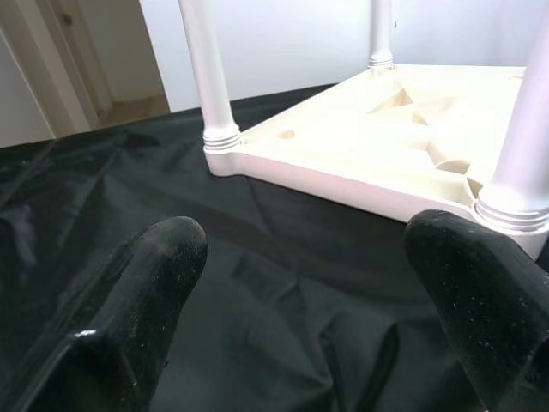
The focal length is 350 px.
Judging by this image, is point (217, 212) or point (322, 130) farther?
point (322, 130)

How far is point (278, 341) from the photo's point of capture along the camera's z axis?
0.647 feet

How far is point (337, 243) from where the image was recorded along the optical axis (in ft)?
0.871

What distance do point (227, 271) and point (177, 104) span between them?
47.2 centimetres

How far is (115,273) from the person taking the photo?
6.6 centimetres

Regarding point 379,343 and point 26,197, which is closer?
point 379,343

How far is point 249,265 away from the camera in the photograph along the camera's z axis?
0.251 m

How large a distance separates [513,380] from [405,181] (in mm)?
243

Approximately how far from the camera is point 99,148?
497 mm

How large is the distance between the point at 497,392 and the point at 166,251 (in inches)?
2.80

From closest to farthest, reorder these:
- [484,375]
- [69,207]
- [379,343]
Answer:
[484,375] → [379,343] → [69,207]

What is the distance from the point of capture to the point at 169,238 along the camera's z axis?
0.083 meters

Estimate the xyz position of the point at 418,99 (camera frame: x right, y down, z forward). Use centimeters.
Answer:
(18.4, -13.9, 46.6)

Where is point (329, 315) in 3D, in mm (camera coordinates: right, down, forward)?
(30, 65, 207)

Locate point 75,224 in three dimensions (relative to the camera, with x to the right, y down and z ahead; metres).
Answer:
(-0.192, 0.019, 0.328)

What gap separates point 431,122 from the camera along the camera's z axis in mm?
399

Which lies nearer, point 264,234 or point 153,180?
point 264,234

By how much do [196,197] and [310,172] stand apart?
0.115m

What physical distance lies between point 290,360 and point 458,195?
178 millimetres

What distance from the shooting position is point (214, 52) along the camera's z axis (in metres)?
0.336

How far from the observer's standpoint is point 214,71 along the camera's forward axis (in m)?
0.343

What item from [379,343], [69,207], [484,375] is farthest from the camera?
[69,207]

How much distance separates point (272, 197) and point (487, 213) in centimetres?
17.6
